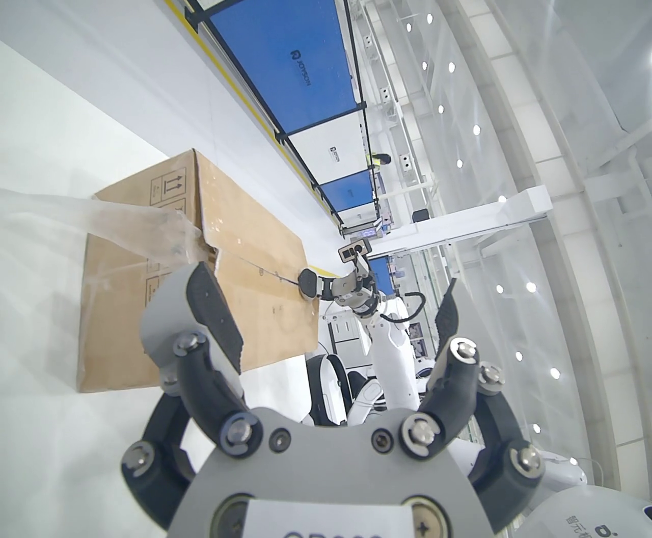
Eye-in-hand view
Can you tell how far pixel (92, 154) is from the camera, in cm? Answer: around 30.3 cm
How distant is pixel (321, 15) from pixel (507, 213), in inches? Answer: around 201.9 in
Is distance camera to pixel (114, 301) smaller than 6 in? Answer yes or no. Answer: no
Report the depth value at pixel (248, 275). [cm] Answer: around 30.3 cm
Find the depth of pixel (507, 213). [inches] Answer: around 201.0 in
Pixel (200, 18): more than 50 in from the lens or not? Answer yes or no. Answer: yes
